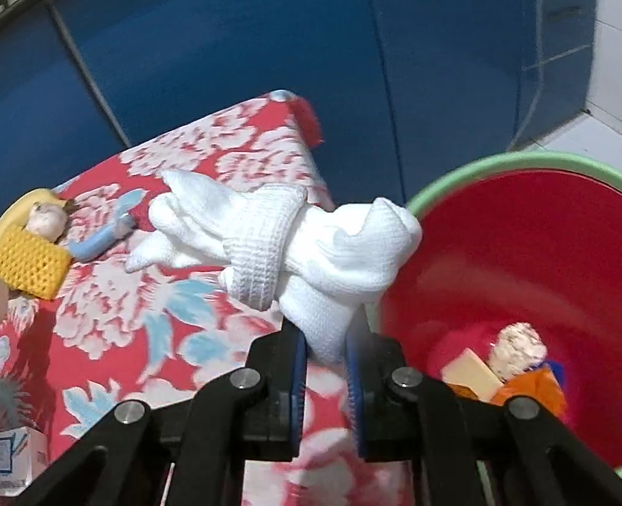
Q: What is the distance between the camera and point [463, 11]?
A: Around 57.9 cm
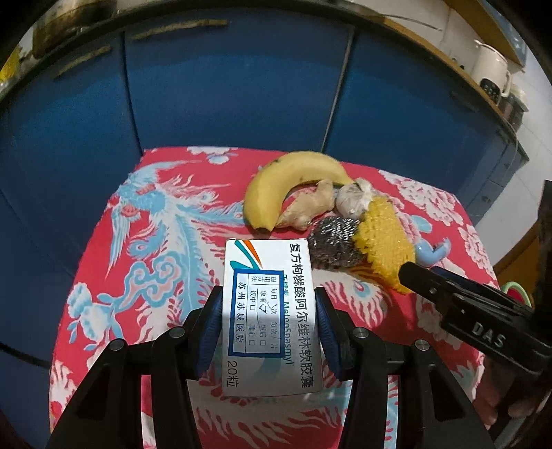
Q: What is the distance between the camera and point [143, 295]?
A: Around 14.4 cm
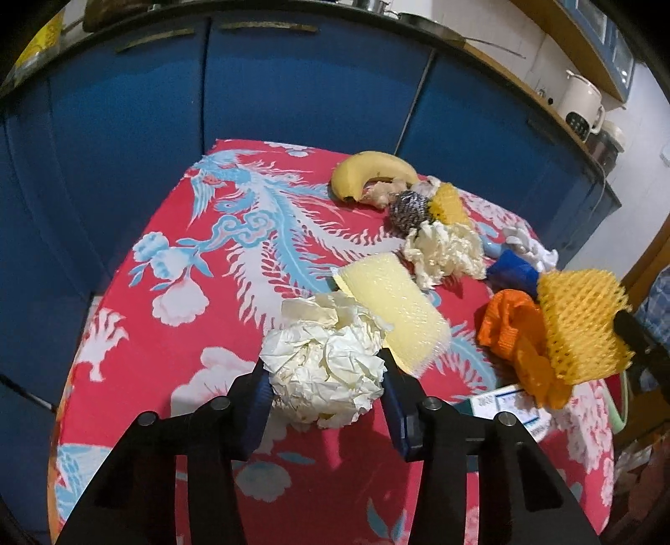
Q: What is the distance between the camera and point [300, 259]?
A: Around 19.6 cm
